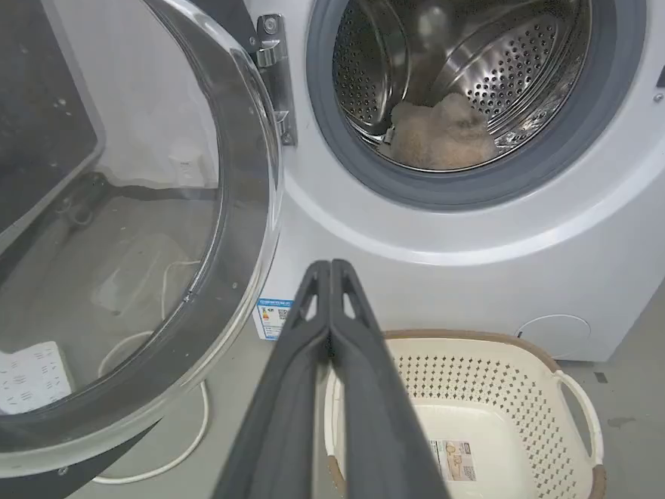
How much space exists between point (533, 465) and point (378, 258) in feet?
1.156

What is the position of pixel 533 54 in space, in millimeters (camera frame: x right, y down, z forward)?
(345, -335, 612)

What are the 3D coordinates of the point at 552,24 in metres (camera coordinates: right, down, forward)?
(0.356, -0.363, 0.572)

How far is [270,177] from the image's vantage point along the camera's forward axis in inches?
10.85

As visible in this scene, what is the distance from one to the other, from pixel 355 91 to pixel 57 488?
0.756m

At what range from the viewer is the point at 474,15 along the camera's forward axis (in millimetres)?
643

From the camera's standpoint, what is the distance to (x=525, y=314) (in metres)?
0.551

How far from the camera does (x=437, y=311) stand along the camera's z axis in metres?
0.572

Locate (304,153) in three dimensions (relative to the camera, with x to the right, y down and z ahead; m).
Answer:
(-0.035, -0.120, 0.460)

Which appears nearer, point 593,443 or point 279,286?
point 593,443

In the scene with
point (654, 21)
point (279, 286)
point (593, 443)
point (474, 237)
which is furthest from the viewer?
point (279, 286)

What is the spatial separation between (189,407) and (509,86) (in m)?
0.795

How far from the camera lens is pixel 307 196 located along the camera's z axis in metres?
0.496

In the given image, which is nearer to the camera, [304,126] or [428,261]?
[304,126]

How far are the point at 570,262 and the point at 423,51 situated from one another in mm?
474

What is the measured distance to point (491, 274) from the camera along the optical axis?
51.3cm

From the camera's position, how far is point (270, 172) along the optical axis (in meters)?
0.274

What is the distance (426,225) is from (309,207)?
0.528 ft

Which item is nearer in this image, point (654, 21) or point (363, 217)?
point (654, 21)

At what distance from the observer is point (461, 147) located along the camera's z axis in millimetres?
572

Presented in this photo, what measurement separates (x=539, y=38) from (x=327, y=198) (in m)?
0.465

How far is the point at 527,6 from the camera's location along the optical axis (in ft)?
1.929

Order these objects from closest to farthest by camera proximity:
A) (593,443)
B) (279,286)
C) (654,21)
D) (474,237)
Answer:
(654,21)
(593,443)
(474,237)
(279,286)
